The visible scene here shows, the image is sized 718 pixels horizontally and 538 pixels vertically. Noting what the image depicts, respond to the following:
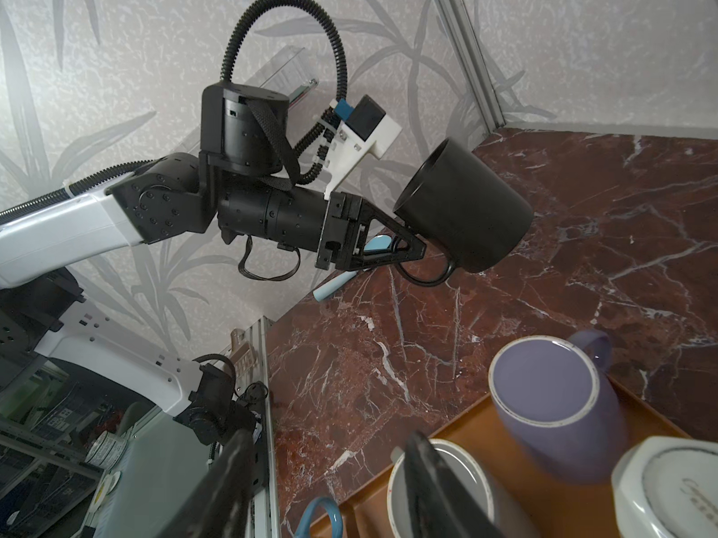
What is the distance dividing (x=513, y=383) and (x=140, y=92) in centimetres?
71.6

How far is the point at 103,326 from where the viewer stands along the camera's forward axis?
1.178 ft

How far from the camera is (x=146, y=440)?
2.365ft

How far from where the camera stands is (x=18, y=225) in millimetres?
246

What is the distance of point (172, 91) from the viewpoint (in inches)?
21.29

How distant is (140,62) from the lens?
1.667ft

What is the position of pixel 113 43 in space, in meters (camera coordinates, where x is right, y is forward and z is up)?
(-0.430, 0.485, 0.371)

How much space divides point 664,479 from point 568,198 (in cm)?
39.4

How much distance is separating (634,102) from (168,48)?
0.769 metres

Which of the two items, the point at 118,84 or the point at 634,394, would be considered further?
the point at 118,84

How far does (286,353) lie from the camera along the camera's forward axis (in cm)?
62.9

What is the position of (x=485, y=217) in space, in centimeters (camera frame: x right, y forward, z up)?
(10.4, 27.0, 4.0)

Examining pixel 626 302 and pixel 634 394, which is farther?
pixel 626 302

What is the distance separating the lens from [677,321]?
31.8 centimetres

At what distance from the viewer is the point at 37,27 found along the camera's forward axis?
44.4 centimetres

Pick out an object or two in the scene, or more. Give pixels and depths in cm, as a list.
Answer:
- round black ceramic mug [463, 206]: 26.8 cm
- red marble worktop [627, 209]: 42.1 cm

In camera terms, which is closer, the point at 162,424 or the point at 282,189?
the point at 282,189

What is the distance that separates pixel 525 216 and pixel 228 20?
59.6cm
